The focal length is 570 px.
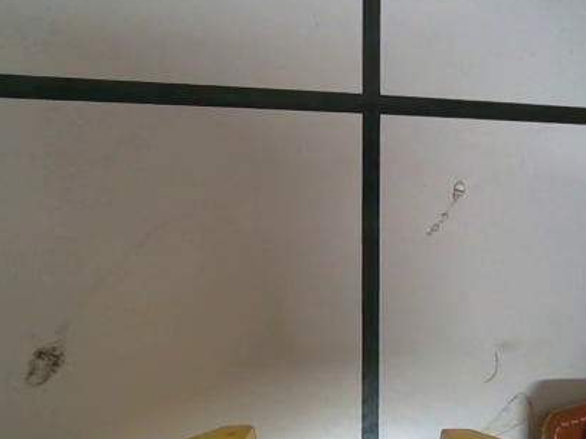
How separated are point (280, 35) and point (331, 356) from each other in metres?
0.065

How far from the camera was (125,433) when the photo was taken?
0.108 metres

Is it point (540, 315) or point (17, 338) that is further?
point (540, 315)

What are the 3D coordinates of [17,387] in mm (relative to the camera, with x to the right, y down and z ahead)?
(-49, 30, 104)

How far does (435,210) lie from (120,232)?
0.064 metres

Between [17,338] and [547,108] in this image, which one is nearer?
[17,338]

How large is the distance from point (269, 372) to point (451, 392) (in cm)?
4.2

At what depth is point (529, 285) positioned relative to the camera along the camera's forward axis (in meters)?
0.127

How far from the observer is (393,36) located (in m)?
0.118

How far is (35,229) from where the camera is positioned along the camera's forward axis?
104mm

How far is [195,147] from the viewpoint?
0.110 m

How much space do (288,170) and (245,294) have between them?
2.6 cm

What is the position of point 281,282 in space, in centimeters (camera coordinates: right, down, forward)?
(-0.2, 1.3, 11.4)

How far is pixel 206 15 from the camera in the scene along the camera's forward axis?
0.110 metres

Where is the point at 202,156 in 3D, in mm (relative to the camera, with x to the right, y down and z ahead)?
(-17, -12, 110)

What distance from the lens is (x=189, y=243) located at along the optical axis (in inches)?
4.33

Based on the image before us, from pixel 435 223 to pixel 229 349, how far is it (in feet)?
0.166

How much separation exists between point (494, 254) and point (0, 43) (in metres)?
0.105

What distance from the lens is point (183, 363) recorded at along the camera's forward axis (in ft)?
0.362

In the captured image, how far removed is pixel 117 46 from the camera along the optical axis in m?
0.106
